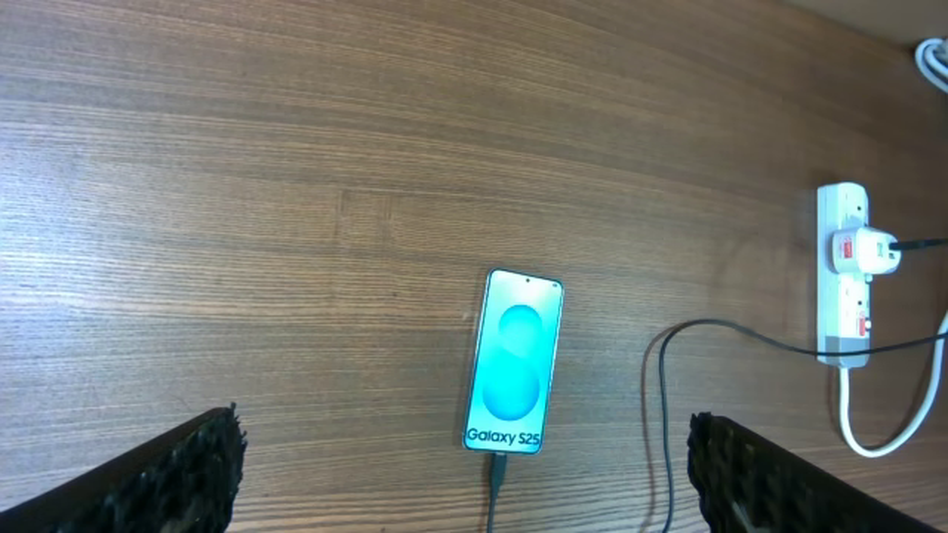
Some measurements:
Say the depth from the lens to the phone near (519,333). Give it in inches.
15.7 in
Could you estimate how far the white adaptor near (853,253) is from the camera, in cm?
49.8 cm
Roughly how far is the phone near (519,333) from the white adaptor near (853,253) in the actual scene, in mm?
381 mm
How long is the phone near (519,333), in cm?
14.4 cm
